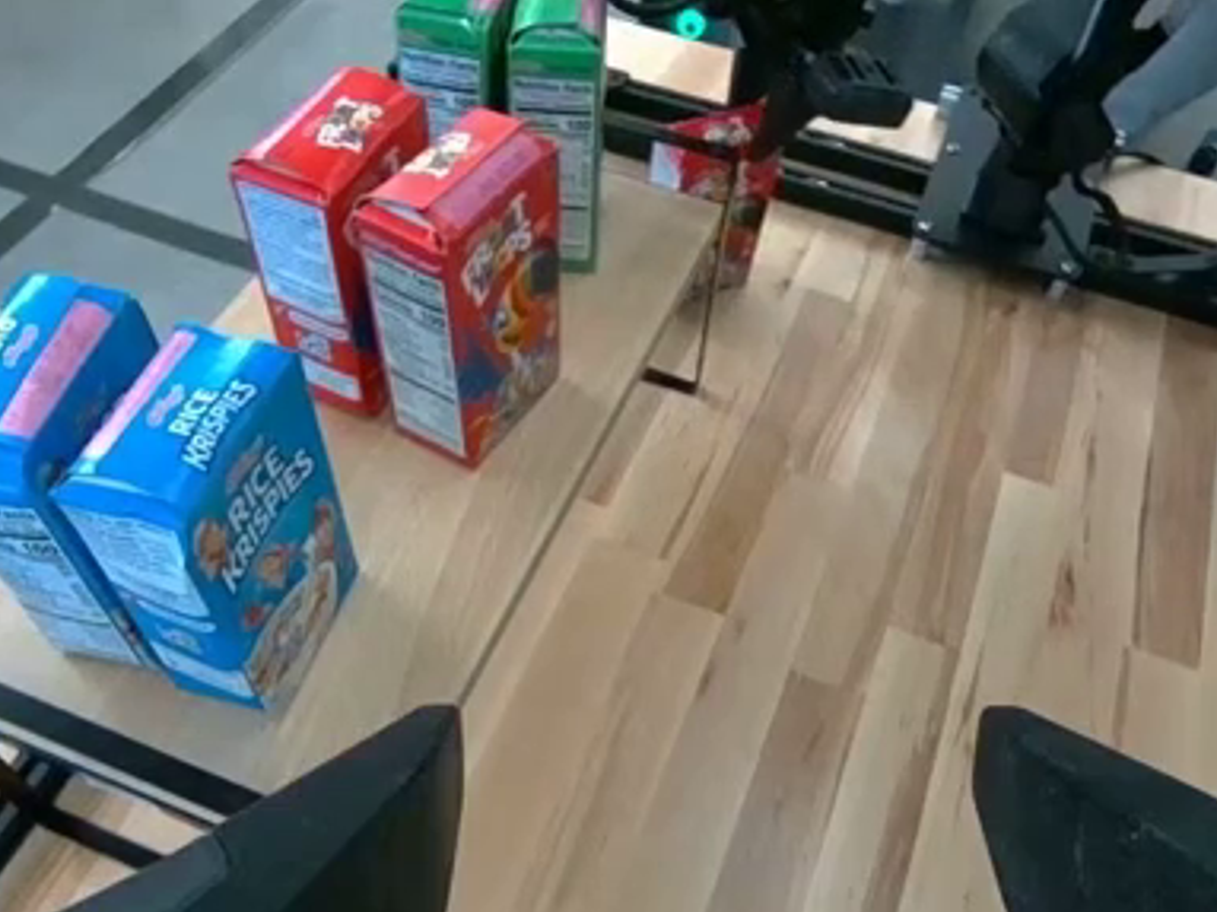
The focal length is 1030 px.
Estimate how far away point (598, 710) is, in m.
0.555
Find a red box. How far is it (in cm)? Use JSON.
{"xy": [459, 224], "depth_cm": 35.4}
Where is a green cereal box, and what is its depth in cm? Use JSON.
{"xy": [557, 77], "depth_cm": 42.8}
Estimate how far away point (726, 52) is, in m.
0.892
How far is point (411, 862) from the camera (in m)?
0.088
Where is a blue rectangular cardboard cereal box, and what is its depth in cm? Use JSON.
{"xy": [7, 414], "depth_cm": 29.3}
